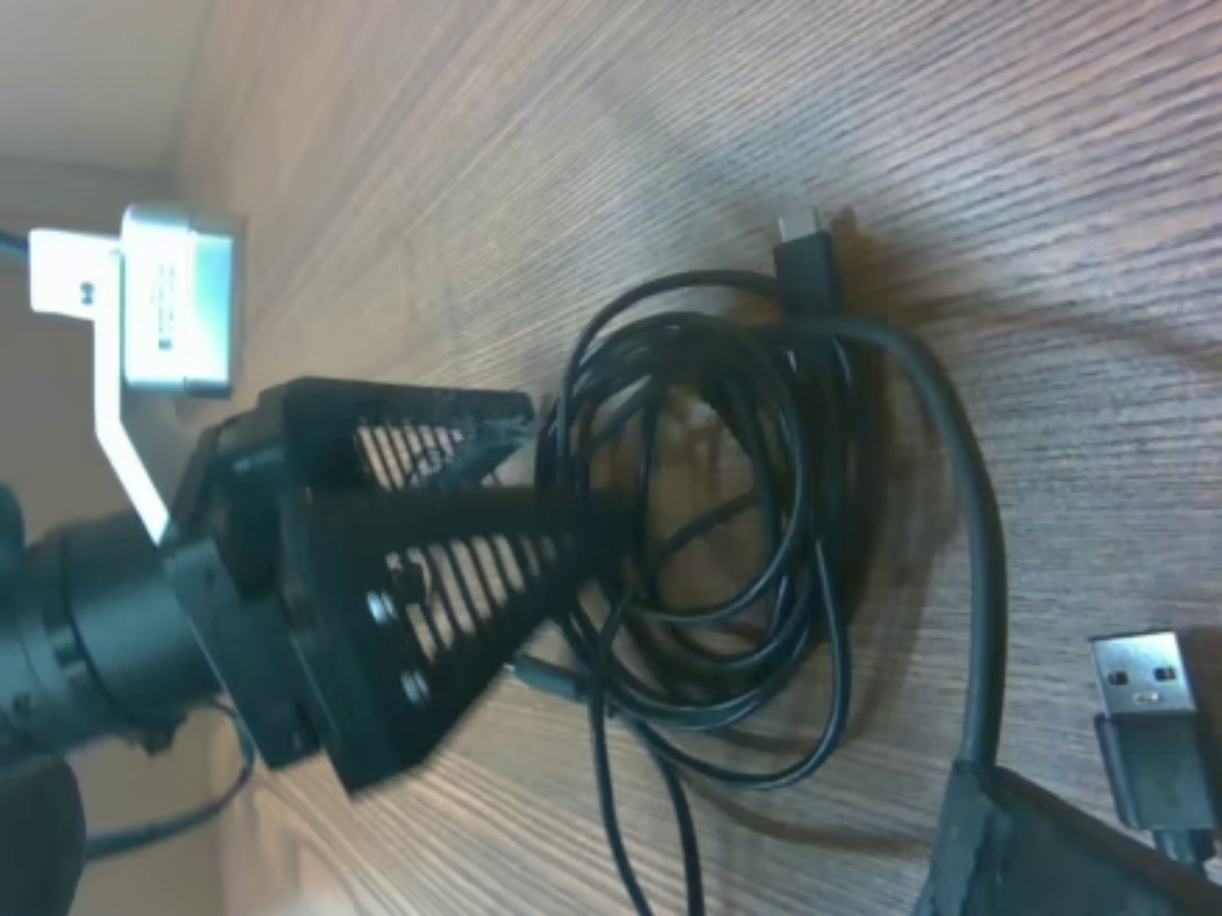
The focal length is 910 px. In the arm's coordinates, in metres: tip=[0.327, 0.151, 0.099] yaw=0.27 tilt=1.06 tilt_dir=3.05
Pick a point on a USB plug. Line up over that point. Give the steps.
USB plug: at (1159, 733)
Going straight down, the gripper lands at: (1083, 647)
Error right in the image ~ 0.014 m
Error up in the image ~ -0.009 m
Image right, in the arm's axes = (cos(yaw), sin(yaw)) = (cos(0.27), sin(0.27)) = (0.964, 0.267)
Image up, in the arm's axes = (-sin(yaw), cos(yaw)) = (-0.267, 0.964)
Move = error right * image right + error up * image up = 0.014 * (0.964, 0.267) + (-0.009) * (-0.267, 0.964) = (0.016, -0.005) m
Target = tip + move = (0.327, 0.151) + (0.016, -0.005) = (0.343, 0.146) m
Length of the move = sqrt(0.016**2 + (-0.005)**2) = 0.017 m
Lined up to begin with (within 0.02 m)? 0.017 < 0.02, so yes
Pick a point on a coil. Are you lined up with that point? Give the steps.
Coil: at (736, 533)
Going straight down, the gripper lands at: (1083, 647)
Error right in the image ~ -0.084 m
Error up in the image ~ 0.007 m
Image right, in the arm's axes = (cos(yaw), sin(yaw)) = (cos(0.27), sin(0.27)) = (0.964, 0.267)
Image up, in the arm's axes = (-sin(yaw), cos(yaw)) = (-0.267, 0.964)
Move = error right * image right + error up * image up = -0.084 * (0.964, 0.267) + 0.007 * (-0.267, 0.964) = (-0.083, -0.016) m
Target = tip + move = (0.327, 0.151) + (-0.083, -0.016) = (0.244, 0.135) m
Length of the move = sqrt((-0.083)**2 + (-0.016)**2) = 0.085 m
Lined up (within 0.02 m)? 0.085 >= 0.02, so no
